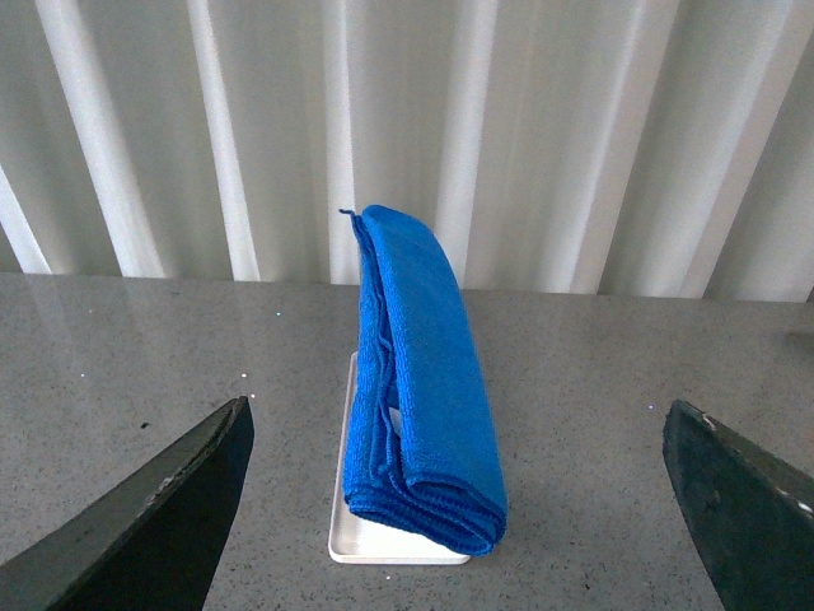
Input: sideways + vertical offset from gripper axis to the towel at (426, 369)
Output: Right: 0.005 m; down: 0.128 m
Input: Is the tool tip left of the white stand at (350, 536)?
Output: No
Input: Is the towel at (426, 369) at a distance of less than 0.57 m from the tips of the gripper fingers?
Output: Yes
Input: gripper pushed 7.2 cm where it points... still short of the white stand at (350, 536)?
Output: Yes
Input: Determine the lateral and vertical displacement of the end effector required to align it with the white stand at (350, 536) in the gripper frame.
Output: Left: 0.051 m; down: 0.267 m
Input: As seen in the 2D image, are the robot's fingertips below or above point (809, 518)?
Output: Above
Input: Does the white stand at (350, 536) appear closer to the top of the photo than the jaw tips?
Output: No
